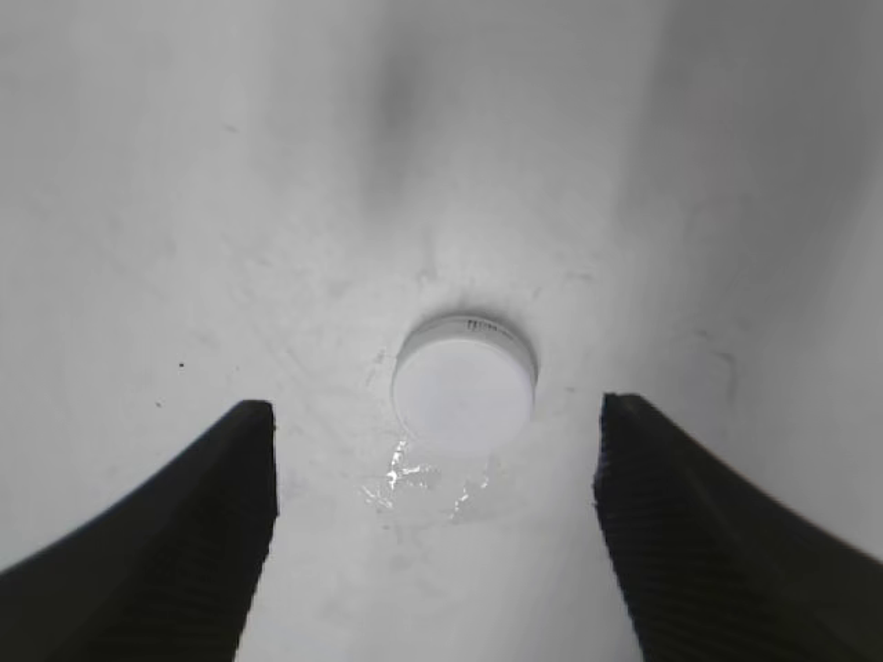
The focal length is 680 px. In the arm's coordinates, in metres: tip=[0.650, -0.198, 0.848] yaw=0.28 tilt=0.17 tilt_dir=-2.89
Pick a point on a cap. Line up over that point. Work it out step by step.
Cap: at (435, 408)
Spot straight below the gripper: (475, 301)
Gap right in the image ≈ -0.010 m
Gap up in the image ≈ -0.027 m
Image right, in the arm's axes = (cos(yaw), sin(yaw)) = (cos(0.28), sin(0.28)) = (0.961, 0.276)
Image up, in the arm's axes = (-sin(yaw), cos(yaw)) = (-0.276, 0.961)
Move = gap right · image right + gap up · image up = -0.010 · (0.961, 0.276) + (-0.027) · (-0.276, 0.961) = (-0.002, -0.029) m
Target = tip + move = (0.650, -0.198) + (-0.002, -0.029) = (0.648, -0.227) m
Distance to move = √((-0.002)² + (-0.029)²) = 0.029 m
Lined up before moving (within 0.02 m)? 0.029 ≥ 0.02, so no
